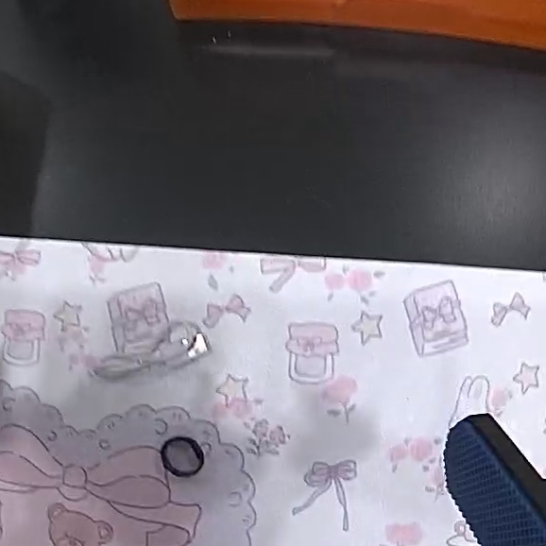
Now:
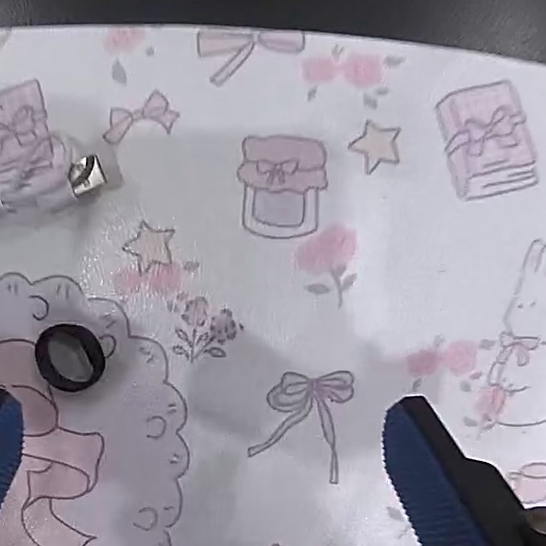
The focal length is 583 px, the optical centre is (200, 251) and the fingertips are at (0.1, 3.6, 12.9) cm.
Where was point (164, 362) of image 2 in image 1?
[241, 458]
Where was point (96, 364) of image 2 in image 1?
[199, 460]
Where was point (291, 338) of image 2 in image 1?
[318, 442]
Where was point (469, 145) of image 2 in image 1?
[425, 322]
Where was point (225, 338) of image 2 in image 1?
[278, 443]
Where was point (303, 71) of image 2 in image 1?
[325, 282]
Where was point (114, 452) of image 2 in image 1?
[207, 516]
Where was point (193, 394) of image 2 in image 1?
[259, 477]
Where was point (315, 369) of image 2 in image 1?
[332, 460]
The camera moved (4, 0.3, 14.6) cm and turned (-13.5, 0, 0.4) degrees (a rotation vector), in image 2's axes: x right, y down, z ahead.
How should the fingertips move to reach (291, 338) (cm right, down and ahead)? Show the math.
Same point in image 1: (318, 442)
Lens distortion: too large to triangulate
Depth by eye ≈ 21.1 cm
Right of the camera = (x − centre x) × depth / focal length = (291 − 200) × 21.1 / 583 = 3.3 cm
Down from the camera = (y − centre y) × depth / focal length = (338 − 251) × 21.1 / 583 = 3.1 cm
From the fingertips = (right, down, depth) − fingertips = (3.3, 3.1, 21.1) − (0.1, 3.6, 12.9) = (3.2, -0.5, 8.2) cm
Would the fingertips close on that exact spot? no
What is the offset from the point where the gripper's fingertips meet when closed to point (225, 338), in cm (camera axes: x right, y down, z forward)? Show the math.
Same point in image 1: (278, 443)
Lens distortion: too large to triangulate
Depth by eye ≈ 21.4 cm
Right of the camera = (x − centre x) × depth / focal length = (225 − 200) × 21.4 / 583 = 0.9 cm
Down from the camera = (y − centre y) × depth / focal length = (338 − 251) × 21.4 / 583 = 3.2 cm
From the fingertips = (right, down, depth) − fingertips = (0.9, 3.2, 21.4) − (0.1, 3.6, 12.9) = (0.8, -0.4, 8.5) cm
Would the fingertips close on that exact spot? no
